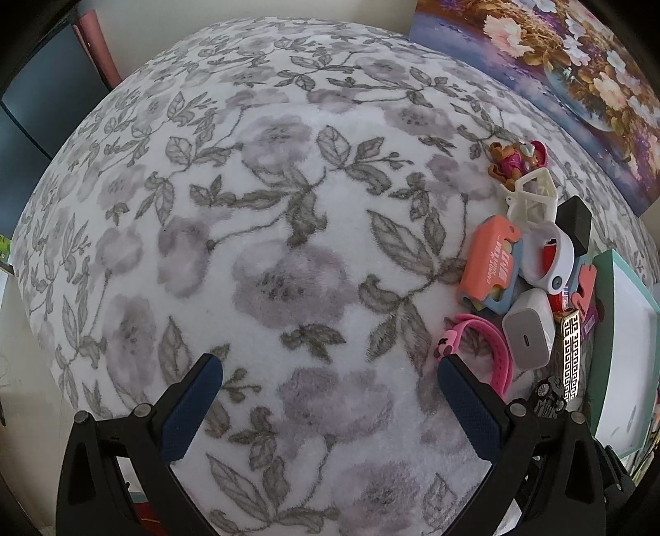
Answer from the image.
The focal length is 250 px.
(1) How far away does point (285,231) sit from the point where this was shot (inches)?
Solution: Approximately 6.4 inches.
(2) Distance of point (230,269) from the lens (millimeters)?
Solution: 156 millimeters from the camera.
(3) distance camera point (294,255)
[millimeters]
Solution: Close to 159 millimeters.
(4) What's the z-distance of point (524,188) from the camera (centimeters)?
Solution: About 18.1 centimeters from the camera.
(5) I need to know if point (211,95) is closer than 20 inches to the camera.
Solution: Yes
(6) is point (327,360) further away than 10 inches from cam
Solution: No
